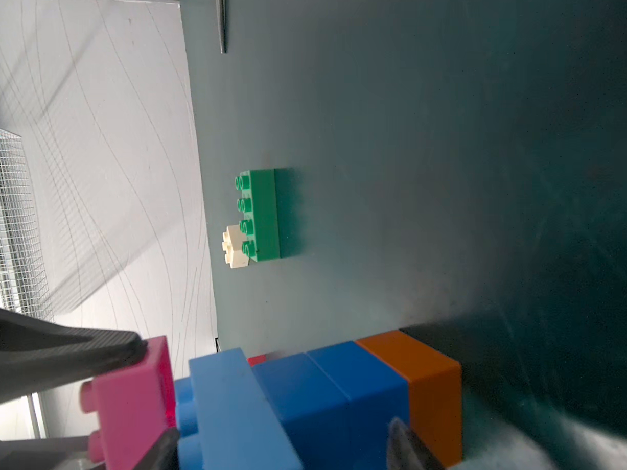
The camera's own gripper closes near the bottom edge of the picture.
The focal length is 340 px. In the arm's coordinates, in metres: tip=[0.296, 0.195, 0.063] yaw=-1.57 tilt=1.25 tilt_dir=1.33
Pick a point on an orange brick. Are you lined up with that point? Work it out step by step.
Orange brick: pixel (427, 393)
Where the gripper would land if lowered straight down: (443, 406)
Error right in the image ≈ 0.007 m, ignoring height (the point only appears left of the landing spot because of the viewpoint)
Error up in the image ≈ 0.012 m
Image right, in the arm's axes = (cos(yaw), sin(yaw)) = (cos(-1.57), sin(-1.57)) = (0.001, -1.000)
Image up, in the arm's axes = (-sin(yaw), cos(yaw)) = (1.000, 0.001)
Move = error right * image right + error up * image up = 0.007 * (0.001, -1.000) + 0.012 * (1.000, 0.001) = (0.012, -0.007) m
New position = tip + move = (0.296, 0.195) + (0.012, -0.007) = (0.308, 0.188) m
Distance to move = sqrt(0.012^2 + (-0.007)^2) = 0.014 m
Lined up (within 0.02 m)? 0.014 < 0.02, so yes
